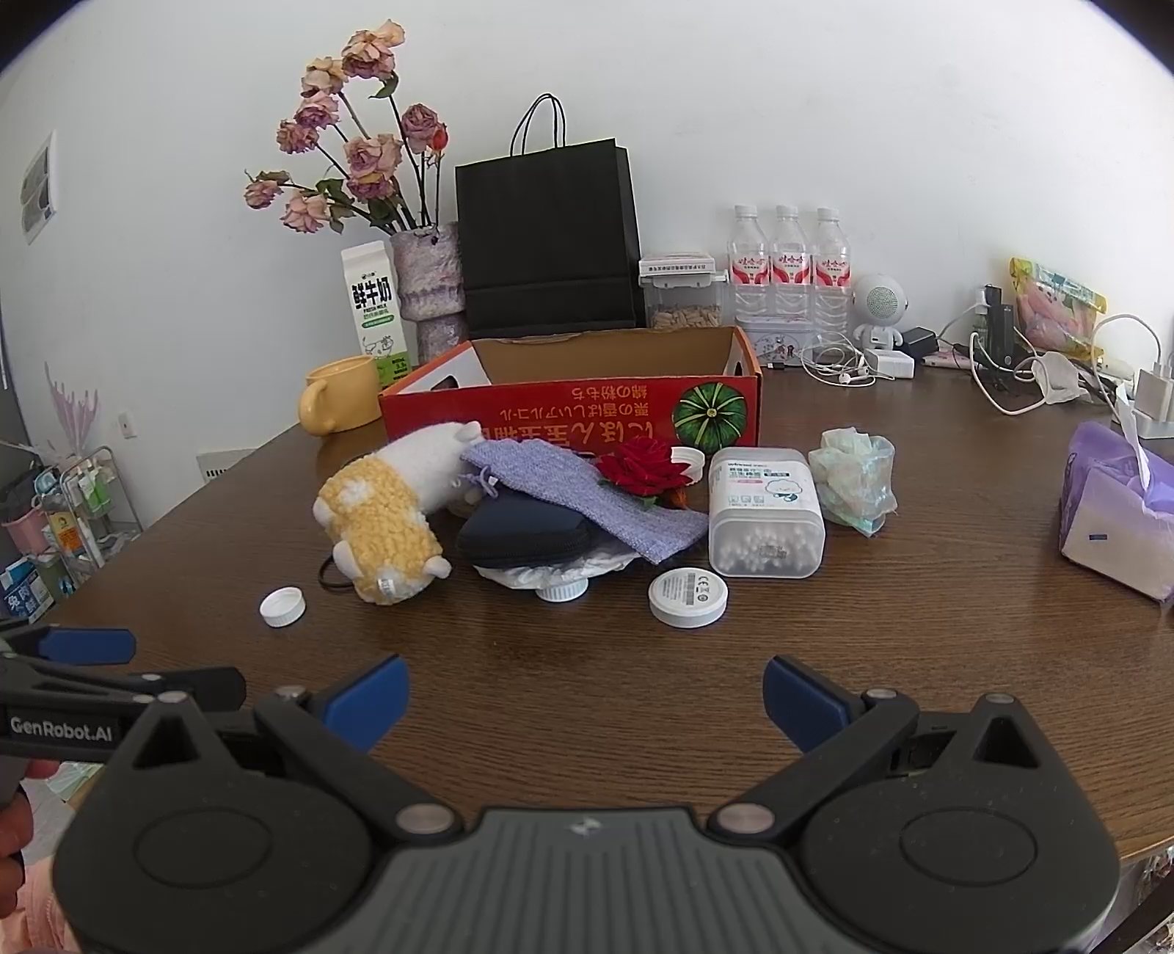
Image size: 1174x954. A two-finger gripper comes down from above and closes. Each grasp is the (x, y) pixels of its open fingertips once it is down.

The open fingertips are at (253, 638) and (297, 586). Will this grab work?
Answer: Yes

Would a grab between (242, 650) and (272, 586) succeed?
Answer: No

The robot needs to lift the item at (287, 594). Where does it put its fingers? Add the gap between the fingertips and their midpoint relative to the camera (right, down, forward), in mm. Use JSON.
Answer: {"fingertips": [[253, 601], [321, 623]], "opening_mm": 73, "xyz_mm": [-191, 52, 304]}

